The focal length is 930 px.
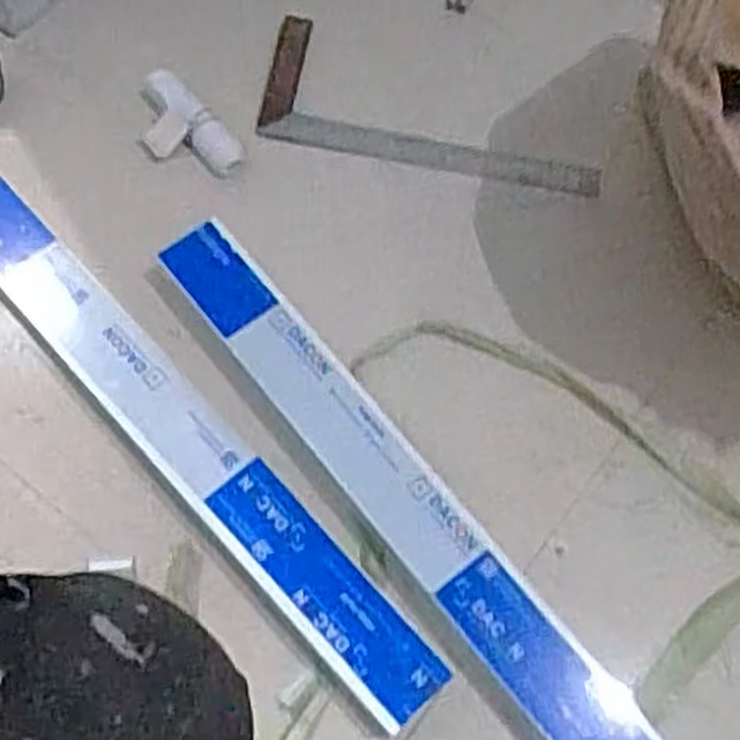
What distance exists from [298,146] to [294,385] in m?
0.227

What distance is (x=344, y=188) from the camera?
0.789 m

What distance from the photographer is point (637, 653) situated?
0.660 m

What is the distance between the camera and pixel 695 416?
0.733 metres

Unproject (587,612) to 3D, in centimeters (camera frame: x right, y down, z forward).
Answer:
(15.5, 17.4, 67.1)

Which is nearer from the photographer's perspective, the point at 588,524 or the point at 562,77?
the point at 588,524

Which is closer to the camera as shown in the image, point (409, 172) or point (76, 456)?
point (76, 456)

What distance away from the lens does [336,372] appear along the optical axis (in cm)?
68.8

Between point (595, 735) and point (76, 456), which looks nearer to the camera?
point (595, 735)

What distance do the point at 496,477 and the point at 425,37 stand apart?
44.0cm

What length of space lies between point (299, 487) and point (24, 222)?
0.987 feet

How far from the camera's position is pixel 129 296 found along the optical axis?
0.745 meters

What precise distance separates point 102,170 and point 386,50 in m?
0.292

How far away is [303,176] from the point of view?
0.791m

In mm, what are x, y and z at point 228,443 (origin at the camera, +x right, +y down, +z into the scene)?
(-102, 53, 662)

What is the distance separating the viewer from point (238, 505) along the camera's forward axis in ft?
2.131

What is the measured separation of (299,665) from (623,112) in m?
0.518

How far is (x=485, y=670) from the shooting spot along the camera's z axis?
629mm

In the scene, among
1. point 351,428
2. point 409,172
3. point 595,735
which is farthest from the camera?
point 409,172

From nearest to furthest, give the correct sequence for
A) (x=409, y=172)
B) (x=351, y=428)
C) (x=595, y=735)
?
(x=595, y=735) → (x=351, y=428) → (x=409, y=172)

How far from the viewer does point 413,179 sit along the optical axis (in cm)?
79.3

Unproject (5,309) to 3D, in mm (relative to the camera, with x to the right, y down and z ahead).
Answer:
(-283, -47, 707)

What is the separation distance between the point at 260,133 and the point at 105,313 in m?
0.213
